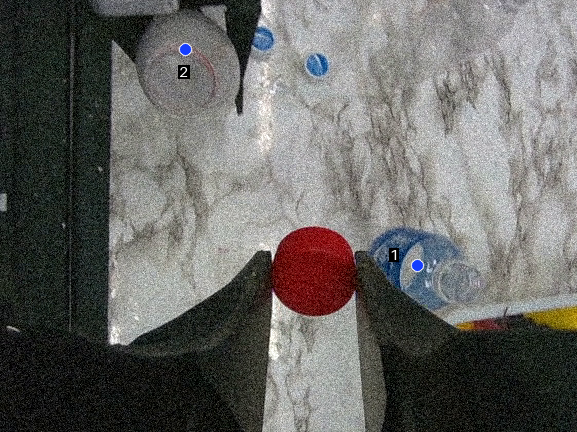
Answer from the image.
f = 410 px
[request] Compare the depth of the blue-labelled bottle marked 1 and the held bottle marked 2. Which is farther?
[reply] blue-labelled bottle
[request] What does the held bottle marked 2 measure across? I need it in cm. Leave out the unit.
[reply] 5.7
